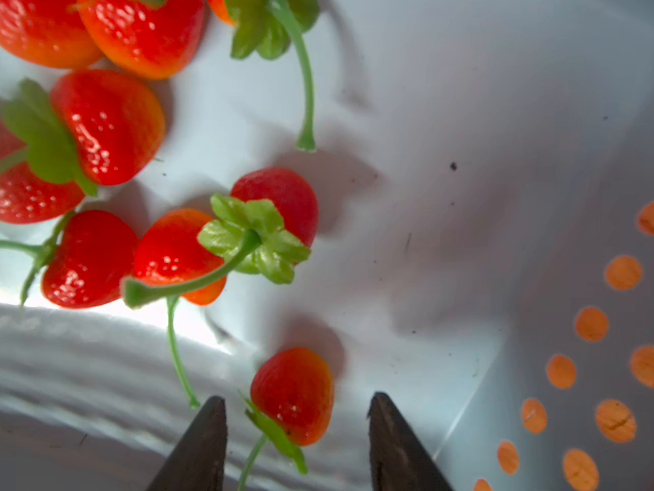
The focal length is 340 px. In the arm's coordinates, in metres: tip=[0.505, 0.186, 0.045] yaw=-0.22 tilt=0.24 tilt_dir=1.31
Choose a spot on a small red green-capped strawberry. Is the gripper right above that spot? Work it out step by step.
Small red green-capped strawberry: at (30, 17)
Going straight down, the gripper lands at: (302, 399)
Error right in the image ≈ -0.063 m
Error up in the image ≈ 0.094 m
Image right, in the arm's axes = (cos(yaw), sin(yaw)) = (cos(-0.22), sin(-0.22)) = (0.976, -0.218)
Image up, in the arm's axes = (-sin(yaw), cos(yaw)) = (0.218, 0.976)
Move = error right * image right + error up * image up = -0.063 * (0.976, -0.218) + 0.094 * (0.218, 0.976) = (-0.041, 0.105) m
New position = tip + move = (0.505, 0.186) + (-0.041, 0.105) = (0.464, 0.291) m
Length of the move = sqrt((-0.041)^2 + 0.105^2) = 0.113 m
Lined up (within 0.02 m)? 0.113 >= 0.02, so no
